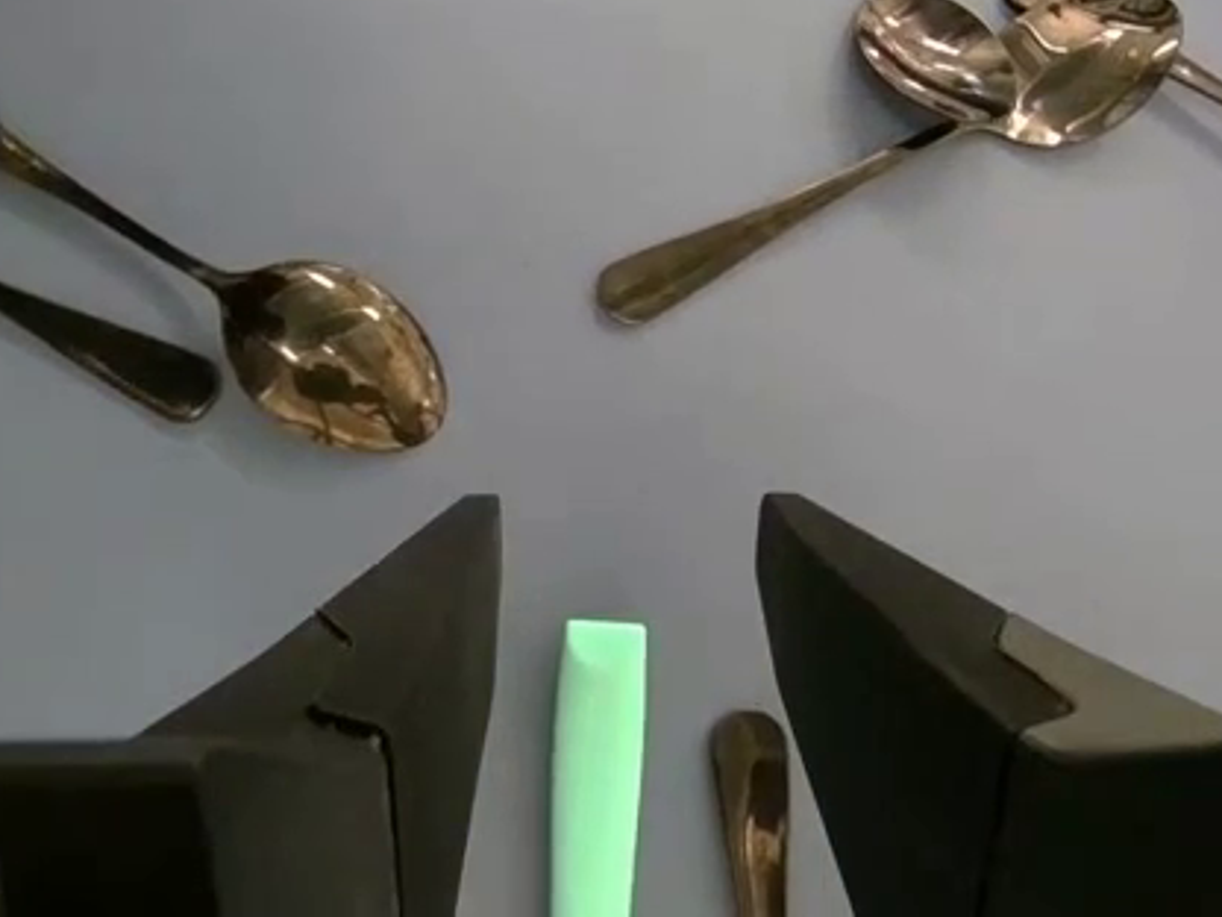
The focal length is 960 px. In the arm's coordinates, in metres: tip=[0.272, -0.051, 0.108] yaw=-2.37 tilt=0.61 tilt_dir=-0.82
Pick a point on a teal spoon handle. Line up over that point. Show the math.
Teal spoon handle: at (603, 739)
Spot straight below the gripper: (602, 593)
Error right in the image ≈ -0.001 m
Error up in the image ≈ -0.033 m
Image right, in the arm's axes = (cos(yaw), sin(yaw)) = (cos(-2.37), sin(-2.37)) = (-0.717, -0.697)
Image up, in the arm's axes = (-sin(yaw), cos(yaw)) = (0.697, -0.717)
Move = error right * image right + error up * image up = -0.001 * (-0.717, -0.697) + (-0.033) * (0.697, -0.717) = (-0.022, 0.024) m
New position = tip + move = (0.272, -0.051) + (-0.022, 0.024) = (0.250, -0.027) m
Length of the move = sqrt((-0.022)^2 + 0.024^2) = 0.033 m
Lined up before the move (within 0.02 m)? 0.033 >= 0.02, so no
